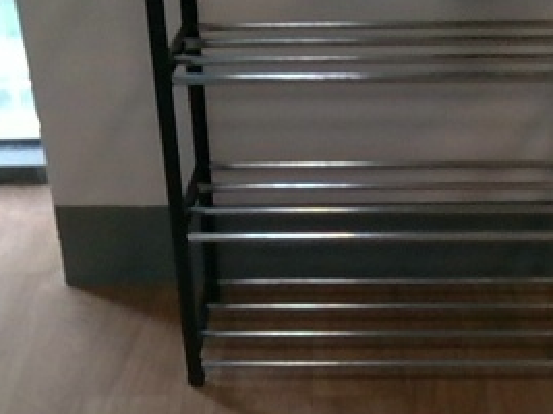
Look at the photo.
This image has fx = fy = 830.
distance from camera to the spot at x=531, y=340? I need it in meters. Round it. roughly 0.95 m
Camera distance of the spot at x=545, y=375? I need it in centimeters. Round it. roughly 90 cm
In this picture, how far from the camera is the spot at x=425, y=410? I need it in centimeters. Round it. roughly 85 cm
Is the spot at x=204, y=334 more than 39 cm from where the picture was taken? yep
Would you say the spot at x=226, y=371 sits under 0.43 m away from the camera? nope
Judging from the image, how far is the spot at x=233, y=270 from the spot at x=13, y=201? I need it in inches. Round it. roughly 18 in
